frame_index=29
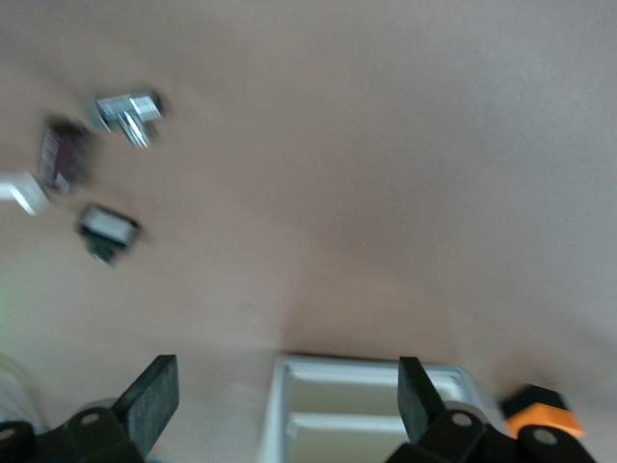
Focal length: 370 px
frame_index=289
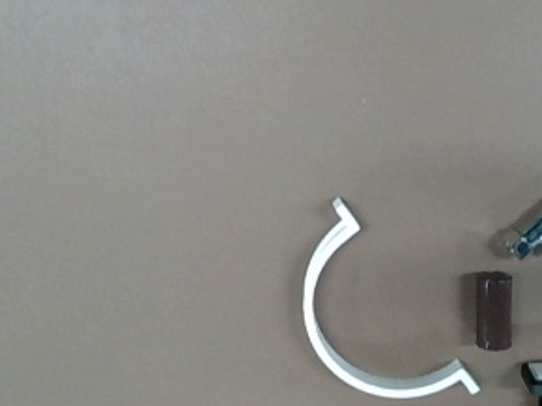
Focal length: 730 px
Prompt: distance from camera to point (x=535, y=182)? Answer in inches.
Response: 23.2 inches.

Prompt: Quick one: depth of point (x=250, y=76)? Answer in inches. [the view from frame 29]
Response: 11.8 inches.

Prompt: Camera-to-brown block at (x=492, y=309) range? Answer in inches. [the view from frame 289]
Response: 23.1 inches.

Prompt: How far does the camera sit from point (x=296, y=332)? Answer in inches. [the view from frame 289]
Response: 24.4 inches.

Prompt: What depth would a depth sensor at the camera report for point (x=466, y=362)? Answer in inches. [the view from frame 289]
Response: 24.3 inches.

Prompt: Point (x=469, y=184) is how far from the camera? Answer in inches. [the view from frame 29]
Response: 14.4 inches.

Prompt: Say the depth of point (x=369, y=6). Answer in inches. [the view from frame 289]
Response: 22.5 inches.

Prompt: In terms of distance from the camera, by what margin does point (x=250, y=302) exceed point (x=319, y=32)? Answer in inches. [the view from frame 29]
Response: 7.4 inches.

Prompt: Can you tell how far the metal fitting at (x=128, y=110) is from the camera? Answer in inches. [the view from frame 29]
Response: 11.9 inches.

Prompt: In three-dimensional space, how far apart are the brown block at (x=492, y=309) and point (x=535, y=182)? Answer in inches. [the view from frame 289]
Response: 4.4 inches.

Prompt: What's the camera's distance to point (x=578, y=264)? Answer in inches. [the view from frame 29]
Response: 17.1 inches.

